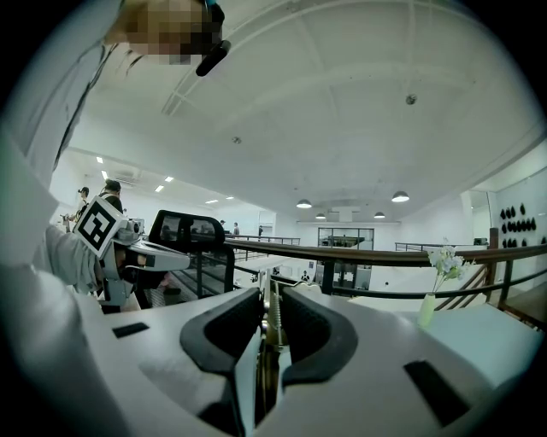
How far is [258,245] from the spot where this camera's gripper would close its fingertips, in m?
0.80

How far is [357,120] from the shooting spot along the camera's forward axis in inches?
74.93

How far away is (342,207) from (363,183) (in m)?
1.53

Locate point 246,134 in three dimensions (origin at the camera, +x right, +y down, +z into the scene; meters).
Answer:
(-0.572, -1.867, 2.379)

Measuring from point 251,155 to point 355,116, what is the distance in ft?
7.95

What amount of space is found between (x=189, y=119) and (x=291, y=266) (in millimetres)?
6688

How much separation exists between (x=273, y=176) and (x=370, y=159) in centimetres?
275.7

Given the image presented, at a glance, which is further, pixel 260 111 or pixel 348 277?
pixel 348 277

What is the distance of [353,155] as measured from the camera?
9.174ft

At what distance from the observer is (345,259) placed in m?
0.60

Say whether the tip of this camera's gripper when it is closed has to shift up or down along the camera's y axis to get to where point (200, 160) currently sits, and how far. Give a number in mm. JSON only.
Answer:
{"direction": "up", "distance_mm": 1367}

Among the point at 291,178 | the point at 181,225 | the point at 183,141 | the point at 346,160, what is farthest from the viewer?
the point at 291,178

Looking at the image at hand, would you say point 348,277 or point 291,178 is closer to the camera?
point 291,178

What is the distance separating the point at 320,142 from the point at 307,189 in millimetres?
2019

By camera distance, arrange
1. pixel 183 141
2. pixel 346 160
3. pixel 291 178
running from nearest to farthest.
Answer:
pixel 183 141, pixel 346 160, pixel 291 178

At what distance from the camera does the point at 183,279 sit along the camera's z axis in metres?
0.47

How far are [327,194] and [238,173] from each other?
3.44 m

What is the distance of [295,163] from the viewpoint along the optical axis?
10.933 feet

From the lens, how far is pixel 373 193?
13.298 ft

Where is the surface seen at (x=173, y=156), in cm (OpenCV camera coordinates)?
(-190.2, -125.1, 191.1)

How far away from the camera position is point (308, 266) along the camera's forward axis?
247.35 inches

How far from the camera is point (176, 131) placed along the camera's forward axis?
1.79 m

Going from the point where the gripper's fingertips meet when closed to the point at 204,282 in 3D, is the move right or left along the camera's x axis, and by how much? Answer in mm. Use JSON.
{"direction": "left", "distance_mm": 333}

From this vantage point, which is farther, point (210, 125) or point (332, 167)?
point (332, 167)

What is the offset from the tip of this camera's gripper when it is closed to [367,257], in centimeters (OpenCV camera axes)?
(47.2, 12.1, 44.1)

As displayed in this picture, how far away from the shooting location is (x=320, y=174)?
3710 millimetres

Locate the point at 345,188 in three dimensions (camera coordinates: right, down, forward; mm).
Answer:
(2603, -1243, 4215)
